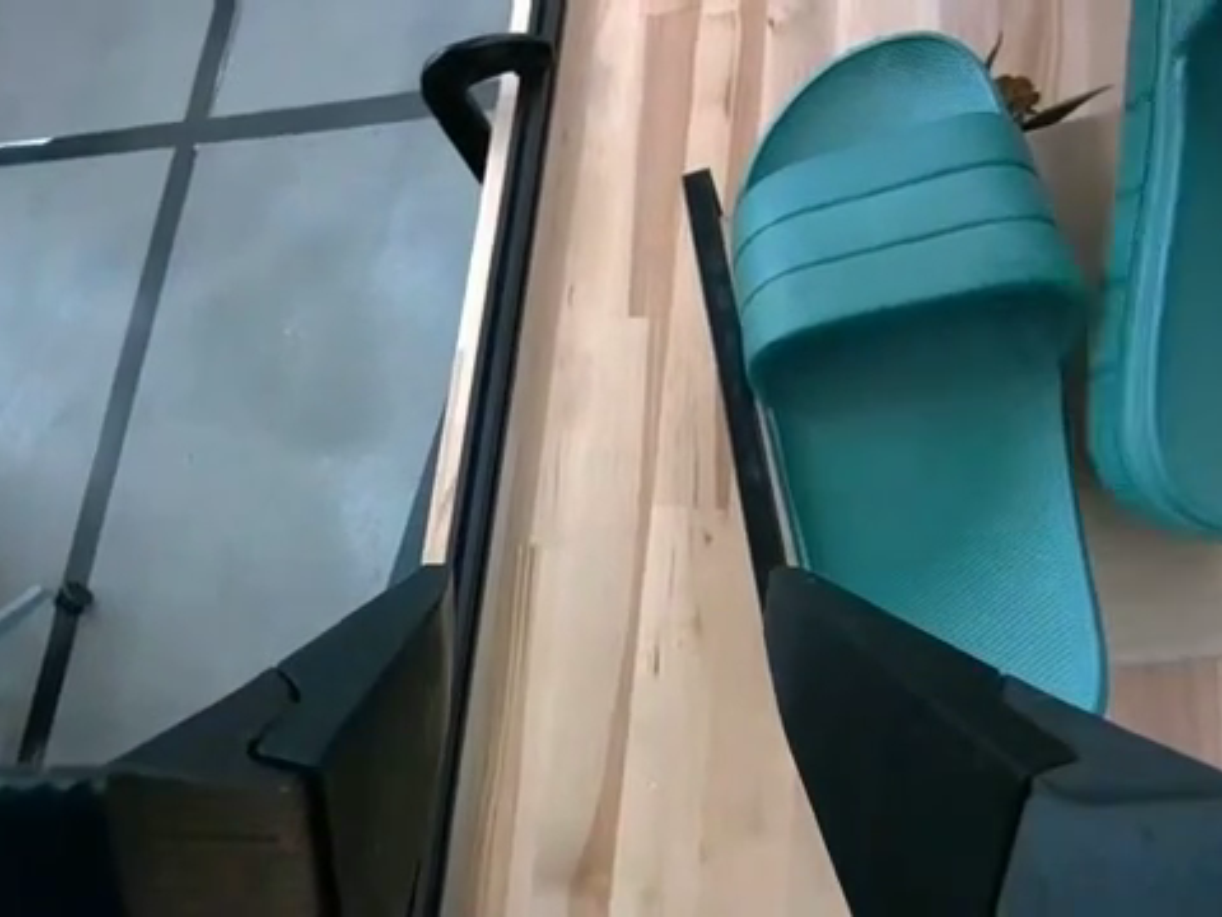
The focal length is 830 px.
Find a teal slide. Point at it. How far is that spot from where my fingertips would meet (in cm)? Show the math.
Where the fingertips would meet: pixel (626, 610), depth ≈ 11.0 cm
Teal slide: pixel (910, 284), depth ≈ 24.8 cm
Ahead = object depth - fingertip depth = 24.8 - 11.0 = 13.8 cm
Right of the fingertips ≈ 9.9 cm
Down from the fingertips ≈ -7.4 cm
Total distance = √(ahead² + right² + down²) = √(13.8² + 9.9² + (-7.4)²) = 18.5 cm
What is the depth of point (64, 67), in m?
2.275
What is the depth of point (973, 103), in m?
0.291
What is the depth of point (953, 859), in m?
0.064
